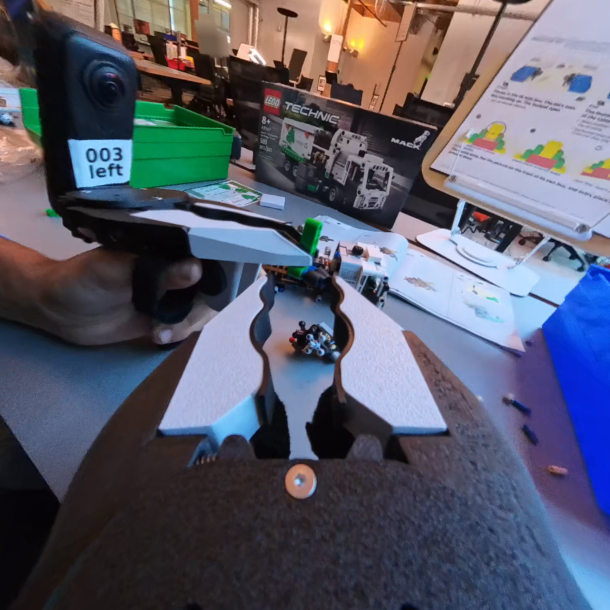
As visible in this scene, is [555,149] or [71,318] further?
[555,149]

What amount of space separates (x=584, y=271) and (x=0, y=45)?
15.507ft

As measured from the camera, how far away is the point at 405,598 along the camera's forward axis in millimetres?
37

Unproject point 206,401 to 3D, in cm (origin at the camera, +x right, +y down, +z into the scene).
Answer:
(-2.7, 2.6, 6.9)

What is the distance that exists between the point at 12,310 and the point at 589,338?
1.807 feet

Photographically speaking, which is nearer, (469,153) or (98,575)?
(98,575)

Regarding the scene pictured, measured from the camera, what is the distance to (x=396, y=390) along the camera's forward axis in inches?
2.83

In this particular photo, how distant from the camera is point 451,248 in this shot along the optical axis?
1.811ft

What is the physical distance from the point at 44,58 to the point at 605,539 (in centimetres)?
46.2

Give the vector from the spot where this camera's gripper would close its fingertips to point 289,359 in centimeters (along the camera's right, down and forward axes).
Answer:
(-1.5, 6.8, 9.8)

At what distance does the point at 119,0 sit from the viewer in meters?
4.416

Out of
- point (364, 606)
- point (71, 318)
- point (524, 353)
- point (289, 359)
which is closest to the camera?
point (364, 606)

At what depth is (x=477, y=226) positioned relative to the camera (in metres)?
3.098

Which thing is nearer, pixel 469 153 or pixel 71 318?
pixel 71 318

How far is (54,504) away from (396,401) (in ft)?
0.666

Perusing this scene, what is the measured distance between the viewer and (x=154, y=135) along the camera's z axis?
1.408ft

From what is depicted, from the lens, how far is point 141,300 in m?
0.150

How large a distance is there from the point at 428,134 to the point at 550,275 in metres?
0.404

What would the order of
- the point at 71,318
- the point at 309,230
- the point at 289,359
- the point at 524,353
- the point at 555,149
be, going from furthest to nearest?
the point at 555,149, the point at 524,353, the point at 289,359, the point at 71,318, the point at 309,230

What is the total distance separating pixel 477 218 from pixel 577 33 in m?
3.190

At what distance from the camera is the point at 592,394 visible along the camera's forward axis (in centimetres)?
25.1

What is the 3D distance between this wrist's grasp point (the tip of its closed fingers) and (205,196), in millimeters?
442

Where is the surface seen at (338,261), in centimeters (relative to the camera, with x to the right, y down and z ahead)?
(4.0, -5.1, 30.3)

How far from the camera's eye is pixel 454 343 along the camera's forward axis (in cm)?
31.9

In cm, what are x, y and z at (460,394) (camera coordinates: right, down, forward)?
(4.3, 2.5, 7.1)

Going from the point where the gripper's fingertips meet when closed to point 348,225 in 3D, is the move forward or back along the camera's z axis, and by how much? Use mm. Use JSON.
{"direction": "forward", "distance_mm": 374}

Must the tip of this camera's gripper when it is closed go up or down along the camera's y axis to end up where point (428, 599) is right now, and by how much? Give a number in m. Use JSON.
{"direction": "down", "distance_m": 0.058}
